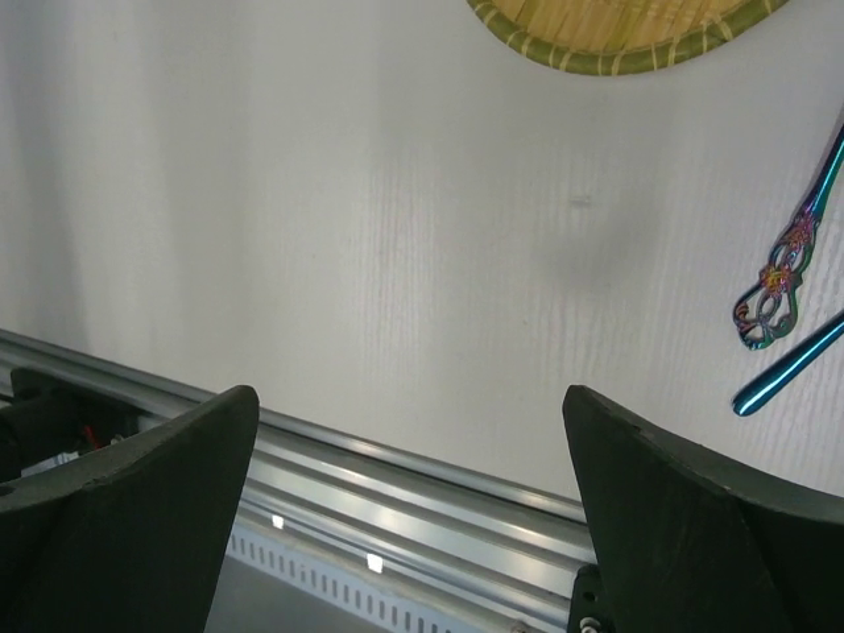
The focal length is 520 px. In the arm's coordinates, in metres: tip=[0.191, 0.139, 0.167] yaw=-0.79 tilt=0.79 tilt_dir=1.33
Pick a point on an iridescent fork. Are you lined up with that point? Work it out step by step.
Iridescent fork: pixel (766, 309)
Where the gripper would land if lowered vertically: (544, 302)
Error right in the image ≈ 0.105 m
Error up in the image ≈ 0.007 m
Image right, in the arm's axes = (cos(yaw), sin(yaw)) = (cos(-0.79), sin(-0.79)) = (0.704, -0.710)
Image up, in the arm's axes = (-sin(yaw), cos(yaw)) = (0.710, 0.704)
Move = error right × image right + error up × image up = 0.105 × (0.704, -0.710) + 0.007 × (0.710, 0.704) = (0.079, -0.070) m
New position = tip + move = (0.191, 0.139) + (0.079, -0.070) = (0.270, 0.069) m
Length of the move = √(0.079² + (-0.070)²) = 0.106 m
Lined up (within 0.02 m)? 0.106 ≥ 0.02, so no
